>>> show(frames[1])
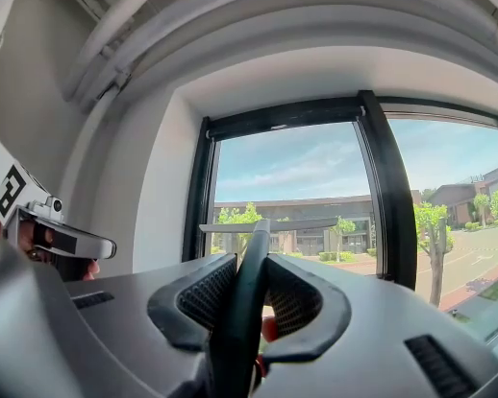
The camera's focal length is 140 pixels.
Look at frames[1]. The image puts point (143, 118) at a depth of 0.623 m.
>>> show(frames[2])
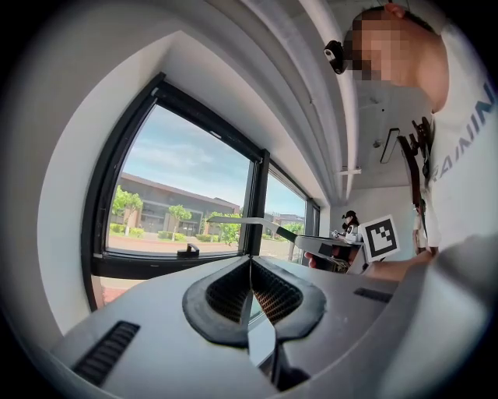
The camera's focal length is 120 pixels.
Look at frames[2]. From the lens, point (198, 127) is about 0.641 m away.
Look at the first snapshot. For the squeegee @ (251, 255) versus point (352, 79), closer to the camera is the squeegee @ (251, 255).
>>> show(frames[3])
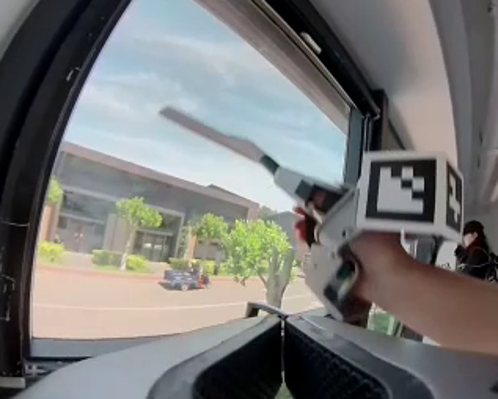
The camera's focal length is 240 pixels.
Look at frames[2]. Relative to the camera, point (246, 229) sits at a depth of 0.840 m.
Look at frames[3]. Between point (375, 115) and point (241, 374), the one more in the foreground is point (241, 374).
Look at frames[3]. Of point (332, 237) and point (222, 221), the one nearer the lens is point (332, 237).
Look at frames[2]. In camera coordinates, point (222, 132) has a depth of 0.653 m.
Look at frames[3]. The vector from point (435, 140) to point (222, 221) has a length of 1.231 m.
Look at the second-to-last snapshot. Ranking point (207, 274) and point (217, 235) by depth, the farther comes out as point (217, 235).
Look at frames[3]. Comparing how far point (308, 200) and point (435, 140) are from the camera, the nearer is point (308, 200).
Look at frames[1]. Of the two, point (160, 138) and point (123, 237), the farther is point (160, 138).
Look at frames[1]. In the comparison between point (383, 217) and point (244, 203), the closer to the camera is point (383, 217).
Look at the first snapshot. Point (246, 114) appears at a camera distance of 0.748 m.
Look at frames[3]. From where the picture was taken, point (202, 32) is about 0.440 m away.
